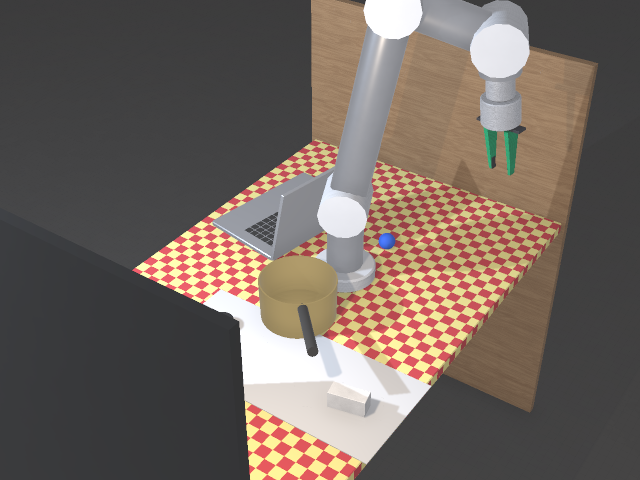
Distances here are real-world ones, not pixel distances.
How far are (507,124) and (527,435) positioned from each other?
114.4 cm

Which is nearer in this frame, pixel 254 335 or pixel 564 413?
pixel 254 335

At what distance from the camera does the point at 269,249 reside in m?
2.195

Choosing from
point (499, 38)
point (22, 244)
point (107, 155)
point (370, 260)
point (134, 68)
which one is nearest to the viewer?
point (22, 244)

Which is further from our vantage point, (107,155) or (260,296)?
(107,155)

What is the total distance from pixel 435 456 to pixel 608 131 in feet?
6.768

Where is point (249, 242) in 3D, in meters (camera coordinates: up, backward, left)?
(-0.006, -2.218, 0.169)

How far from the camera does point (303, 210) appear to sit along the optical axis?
2.134m

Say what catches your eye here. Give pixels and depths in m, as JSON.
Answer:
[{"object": "laptop", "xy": [291, 219], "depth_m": 2.118}, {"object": "pot", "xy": [298, 289], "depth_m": 2.082}]

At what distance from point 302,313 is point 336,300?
134mm

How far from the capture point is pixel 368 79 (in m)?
1.799

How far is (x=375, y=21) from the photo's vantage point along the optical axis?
170.7 centimetres

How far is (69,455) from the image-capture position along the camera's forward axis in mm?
1576

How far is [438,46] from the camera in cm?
225.8

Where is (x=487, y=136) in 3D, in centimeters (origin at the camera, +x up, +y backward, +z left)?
(21.0, -187.4, -34.0)

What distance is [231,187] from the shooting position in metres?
3.676

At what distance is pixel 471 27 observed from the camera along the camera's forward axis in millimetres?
1704

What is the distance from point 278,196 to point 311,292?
1.296ft
